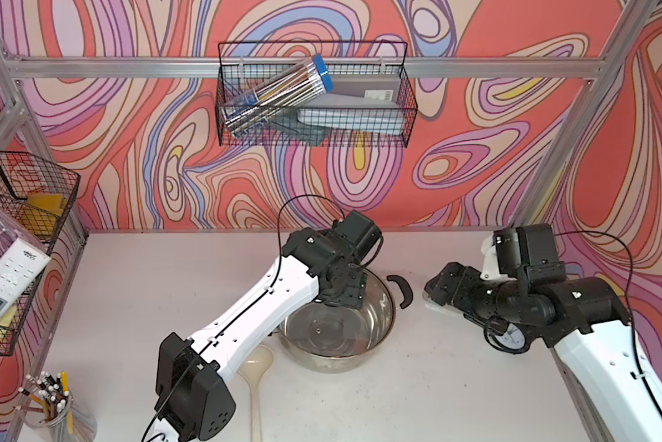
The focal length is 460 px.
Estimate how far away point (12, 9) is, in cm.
83.9
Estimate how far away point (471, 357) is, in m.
0.97
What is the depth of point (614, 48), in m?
0.88
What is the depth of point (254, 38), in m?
0.89
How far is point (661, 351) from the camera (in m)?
0.80
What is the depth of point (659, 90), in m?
0.80
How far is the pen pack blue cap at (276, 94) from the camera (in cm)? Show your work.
Edges: (224, 119), (329, 69)
Real size ≈ 20.2 cm
Size in pixels = √((329 − 224)² + (119 − 69)²) = 116 px
Depth = focal length × real size ÷ size in pixels = 460 × 20.2 ÷ 116 = 80.1 cm
